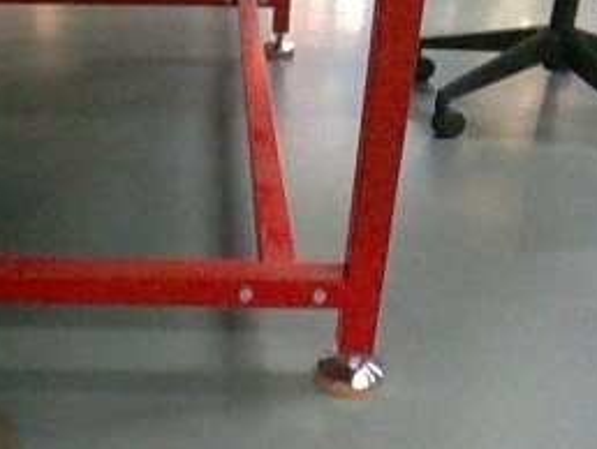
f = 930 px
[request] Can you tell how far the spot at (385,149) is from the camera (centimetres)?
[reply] Roughly 95.3cm from the viewpoint.
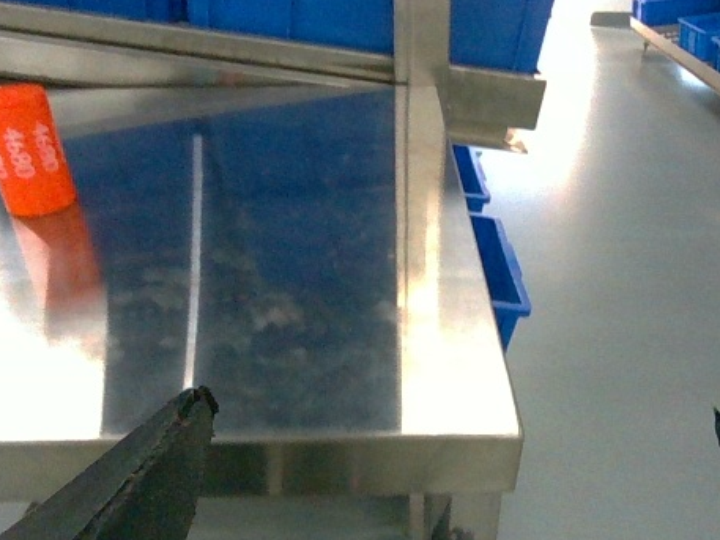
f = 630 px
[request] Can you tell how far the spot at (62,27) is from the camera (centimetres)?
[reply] Roughly 79.5cm from the viewpoint.
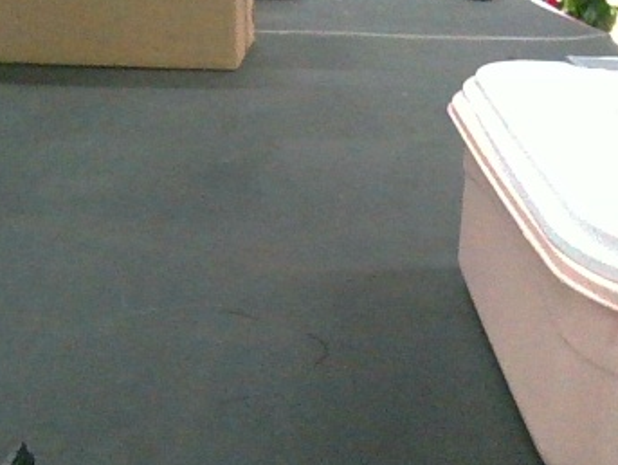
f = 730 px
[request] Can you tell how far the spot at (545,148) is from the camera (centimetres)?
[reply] Roughly 39.1cm from the viewpoint.
